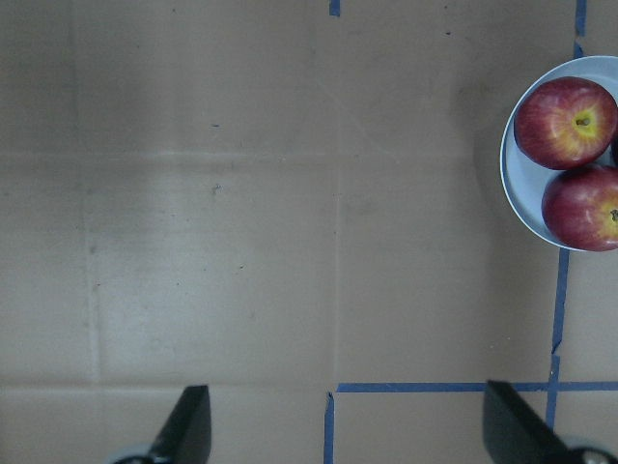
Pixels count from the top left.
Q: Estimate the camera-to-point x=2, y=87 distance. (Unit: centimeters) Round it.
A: about 43 cm
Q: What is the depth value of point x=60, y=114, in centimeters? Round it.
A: about 43 cm
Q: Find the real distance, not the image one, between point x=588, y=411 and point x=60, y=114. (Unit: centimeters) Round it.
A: about 63 cm
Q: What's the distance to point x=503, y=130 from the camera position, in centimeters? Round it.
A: about 44 cm
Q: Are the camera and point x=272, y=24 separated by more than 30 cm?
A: yes
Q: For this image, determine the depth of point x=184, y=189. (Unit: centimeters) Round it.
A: about 44 cm
